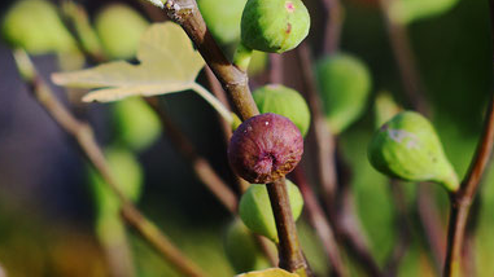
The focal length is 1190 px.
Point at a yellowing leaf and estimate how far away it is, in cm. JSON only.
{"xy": [144, 75], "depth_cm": 48.8}
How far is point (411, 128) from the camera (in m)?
0.535
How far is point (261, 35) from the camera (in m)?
0.471
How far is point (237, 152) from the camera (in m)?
0.440
